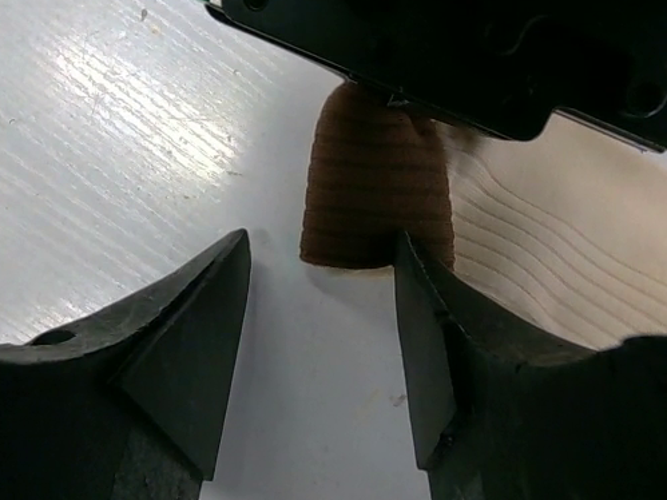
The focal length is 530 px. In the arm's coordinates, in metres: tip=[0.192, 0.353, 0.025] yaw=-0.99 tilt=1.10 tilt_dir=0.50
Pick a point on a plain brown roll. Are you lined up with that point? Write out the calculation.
Plain brown roll: pixel (378, 183)
Where the gripper would land, going straight down: (319, 245)
Error right in the picture ≈ 0.015 m
Error up in the picture ≈ 0.017 m
Picture right, in the arm's axes = (cos(yaw), sin(yaw)) = (cos(-0.99), sin(-0.99)) = (0.549, -0.836)
Picture up, in the arm's axes = (-sin(yaw), cos(yaw)) = (0.836, 0.549)
Move = error right · picture right + error up · picture up = 0.015 · (0.549, -0.836) + 0.017 · (0.836, 0.549) = (0.022, -0.003) m
Target = tip + move = (0.192, 0.353) + (0.022, -0.003) = (0.214, 0.350) m
Distance to move = √(0.022² + (-0.003)²) = 0.022 m
Lined up (within 0.02 m)? 0.022 ≥ 0.02, so no
